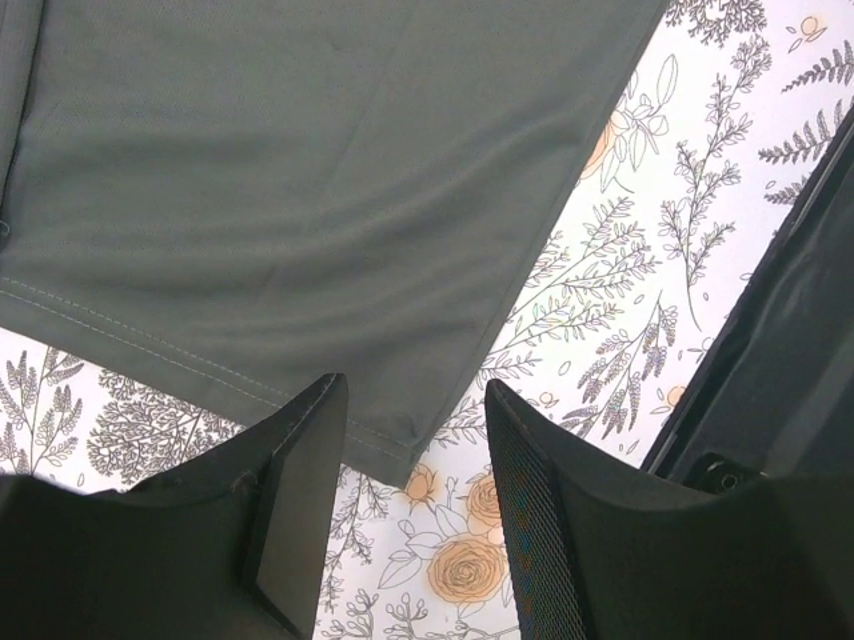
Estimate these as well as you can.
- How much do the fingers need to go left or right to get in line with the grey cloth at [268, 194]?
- Left: 0.060 meters
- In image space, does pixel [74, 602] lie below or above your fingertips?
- Below
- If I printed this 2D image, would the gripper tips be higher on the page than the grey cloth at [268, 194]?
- No
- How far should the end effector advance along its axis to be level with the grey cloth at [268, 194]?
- ~0.097 meters
